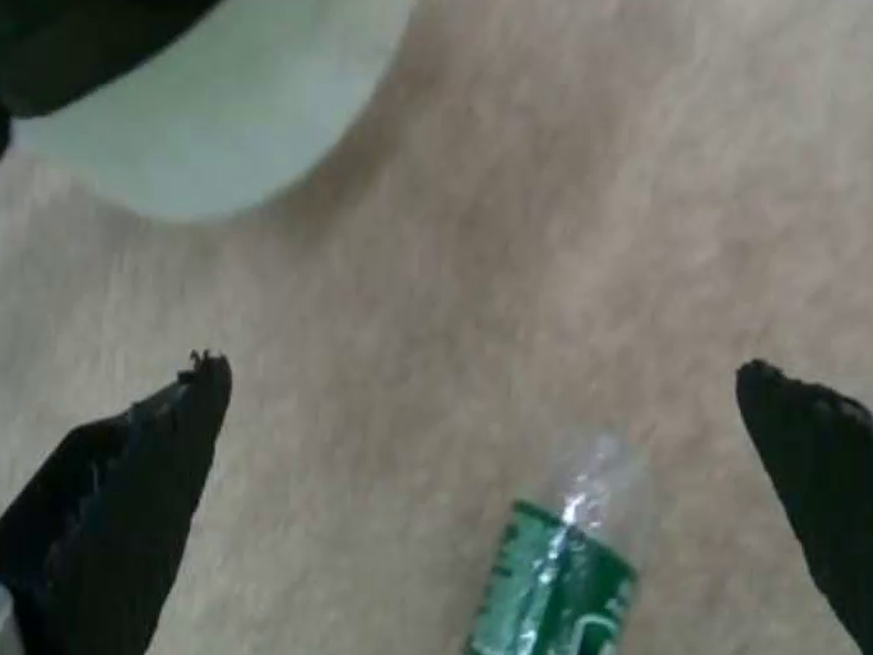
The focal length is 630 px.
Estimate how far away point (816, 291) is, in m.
0.324
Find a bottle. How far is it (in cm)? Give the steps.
Position in the image: (546, 616)
Endpoints: (485, 595), (619, 630)
Size in the image = sqrt((619 - 485)^2 + (630 - 595)^2) = 138 px
Actual size: about 5.4 cm
Depth = focal length * actual size / size in the image = 630 * 5.4 / 138 = 24.7 cm
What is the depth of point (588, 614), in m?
0.245
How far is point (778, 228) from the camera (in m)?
0.338
